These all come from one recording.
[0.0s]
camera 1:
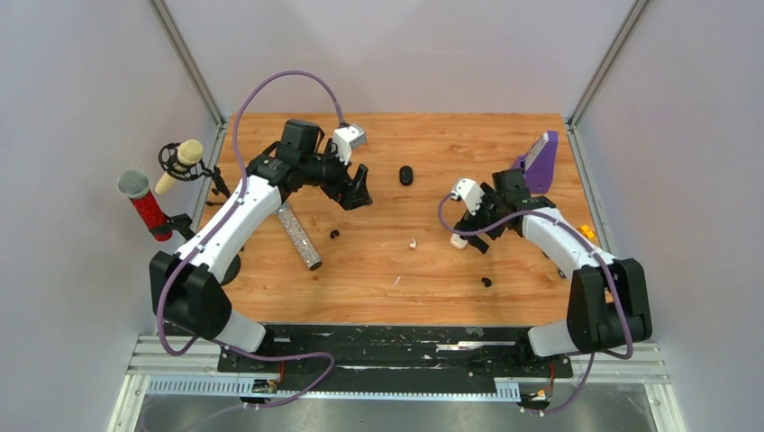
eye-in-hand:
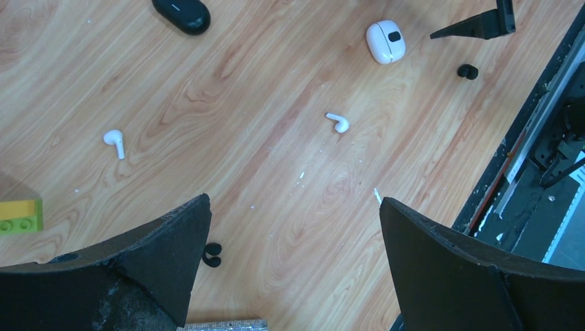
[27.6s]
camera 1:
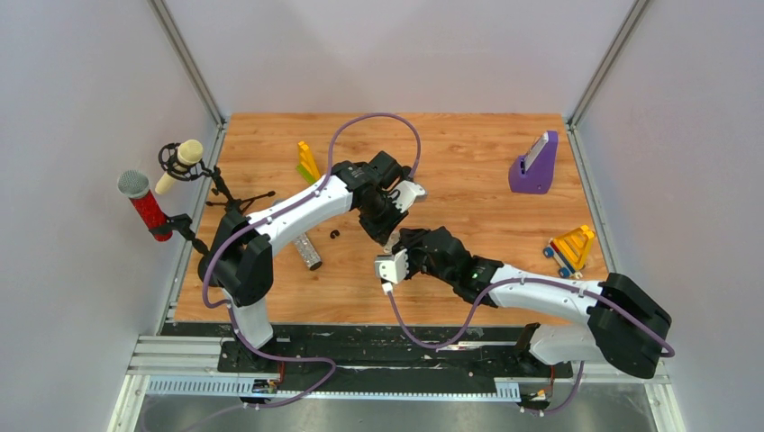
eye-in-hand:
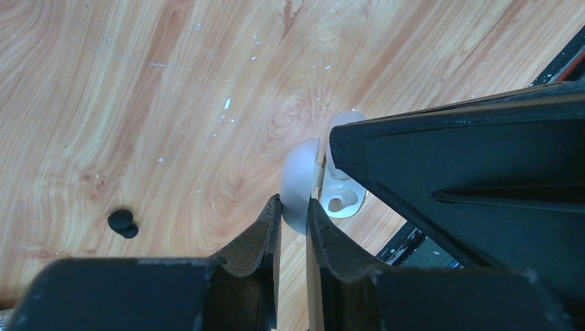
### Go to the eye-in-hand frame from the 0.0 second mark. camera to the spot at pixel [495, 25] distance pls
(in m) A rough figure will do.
Somewhere near 0.25 m.

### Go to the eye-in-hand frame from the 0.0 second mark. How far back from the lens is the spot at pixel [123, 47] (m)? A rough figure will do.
0.33 m or so.

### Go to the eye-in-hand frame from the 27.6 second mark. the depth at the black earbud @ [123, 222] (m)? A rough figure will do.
0.24 m.

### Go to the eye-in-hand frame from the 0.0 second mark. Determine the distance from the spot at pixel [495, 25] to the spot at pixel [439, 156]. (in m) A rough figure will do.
Approximately 0.19 m.

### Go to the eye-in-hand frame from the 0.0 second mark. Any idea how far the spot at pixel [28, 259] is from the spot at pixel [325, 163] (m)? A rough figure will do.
They're about 0.33 m apart.

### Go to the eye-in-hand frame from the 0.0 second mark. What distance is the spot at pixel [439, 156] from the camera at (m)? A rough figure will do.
Estimated at 0.41 m.

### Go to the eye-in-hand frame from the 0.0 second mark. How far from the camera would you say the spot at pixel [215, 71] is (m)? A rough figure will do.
Roughly 0.35 m from the viewpoint.

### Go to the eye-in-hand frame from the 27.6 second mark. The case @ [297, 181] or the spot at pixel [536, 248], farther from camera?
the case @ [297, 181]

